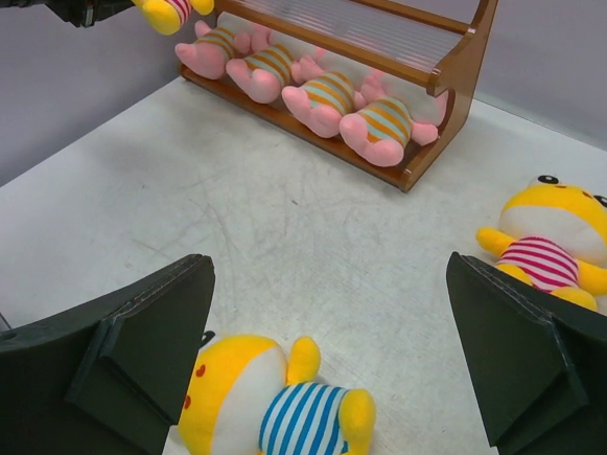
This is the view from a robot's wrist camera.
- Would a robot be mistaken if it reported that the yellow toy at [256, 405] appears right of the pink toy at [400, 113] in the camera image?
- Yes
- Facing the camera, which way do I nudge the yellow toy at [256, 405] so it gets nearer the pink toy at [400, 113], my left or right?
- Left
